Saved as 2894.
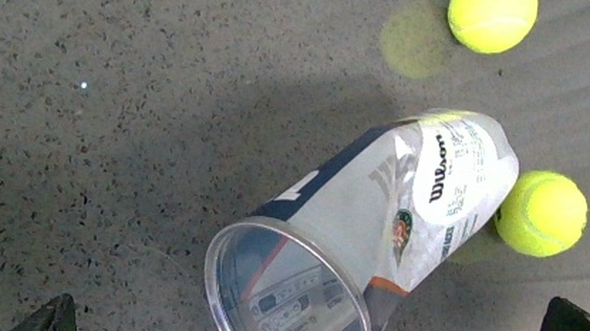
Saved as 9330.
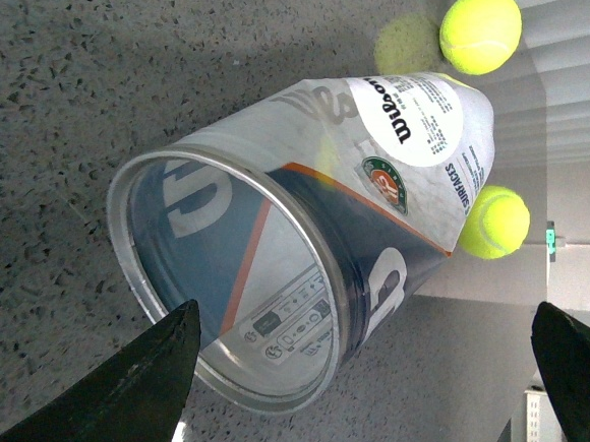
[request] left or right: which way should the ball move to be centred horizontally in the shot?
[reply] Left.
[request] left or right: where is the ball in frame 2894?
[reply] Right.
